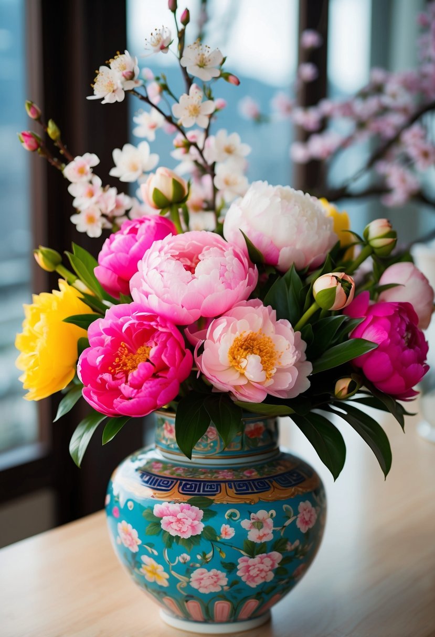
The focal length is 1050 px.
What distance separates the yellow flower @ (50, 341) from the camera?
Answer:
about 94.1 cm
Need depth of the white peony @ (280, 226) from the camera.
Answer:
about 94.7 cm
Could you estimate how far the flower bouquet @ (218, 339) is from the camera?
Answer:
about 88.4 cm
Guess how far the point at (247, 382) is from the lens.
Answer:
about 88.6 cm
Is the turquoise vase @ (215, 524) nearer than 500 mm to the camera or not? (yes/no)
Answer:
no
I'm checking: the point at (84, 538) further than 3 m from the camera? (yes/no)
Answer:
no
